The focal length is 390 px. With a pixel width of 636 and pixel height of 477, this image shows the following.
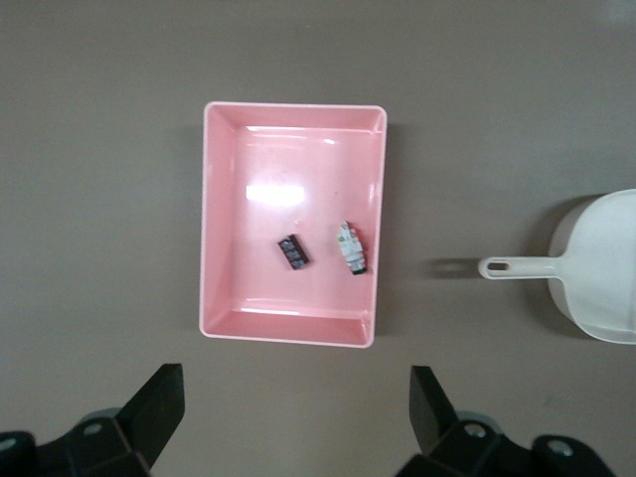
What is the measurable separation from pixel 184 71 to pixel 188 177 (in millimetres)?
168

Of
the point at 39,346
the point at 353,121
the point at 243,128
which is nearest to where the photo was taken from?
the point at 353,121

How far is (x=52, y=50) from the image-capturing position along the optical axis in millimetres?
619

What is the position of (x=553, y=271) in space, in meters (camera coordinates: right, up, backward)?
(0.319, -0.040, -0.525)

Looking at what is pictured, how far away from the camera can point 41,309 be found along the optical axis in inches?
25.76

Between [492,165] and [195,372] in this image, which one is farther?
[195,372]

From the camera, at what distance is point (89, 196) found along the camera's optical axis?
63.4 centimetres

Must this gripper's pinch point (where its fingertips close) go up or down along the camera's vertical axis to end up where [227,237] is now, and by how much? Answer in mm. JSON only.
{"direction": "up", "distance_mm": 71}

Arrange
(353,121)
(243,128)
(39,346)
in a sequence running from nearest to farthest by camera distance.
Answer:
(353,121), (243,128), (39,346)

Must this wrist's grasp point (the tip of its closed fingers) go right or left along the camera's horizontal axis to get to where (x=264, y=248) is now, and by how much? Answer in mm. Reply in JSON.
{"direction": "left", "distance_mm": 80}

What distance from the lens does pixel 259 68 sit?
601 millimetres

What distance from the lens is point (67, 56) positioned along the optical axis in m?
0.619

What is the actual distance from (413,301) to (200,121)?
0.446m

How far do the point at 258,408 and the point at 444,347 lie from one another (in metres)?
0.324

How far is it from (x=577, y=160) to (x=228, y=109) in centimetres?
52.6

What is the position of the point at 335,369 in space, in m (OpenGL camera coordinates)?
(0.023, -0.207, -0.630)

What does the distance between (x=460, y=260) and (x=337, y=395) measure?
29.6 cm

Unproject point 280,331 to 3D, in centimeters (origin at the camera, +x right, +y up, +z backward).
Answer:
(-5.9, -13.0, -56.6)

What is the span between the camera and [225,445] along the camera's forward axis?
0.652 metres

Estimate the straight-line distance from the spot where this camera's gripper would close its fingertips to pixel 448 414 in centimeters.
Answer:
6.9

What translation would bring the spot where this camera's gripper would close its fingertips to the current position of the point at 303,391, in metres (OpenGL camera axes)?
(-0.019, -0.183, -0.472)

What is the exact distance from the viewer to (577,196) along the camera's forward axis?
58.6 centimetres

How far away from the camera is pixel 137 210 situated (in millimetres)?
631

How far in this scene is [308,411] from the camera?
2.094 feet

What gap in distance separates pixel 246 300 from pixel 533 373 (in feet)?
1.556

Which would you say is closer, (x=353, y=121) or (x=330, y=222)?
(x=353, y=121)
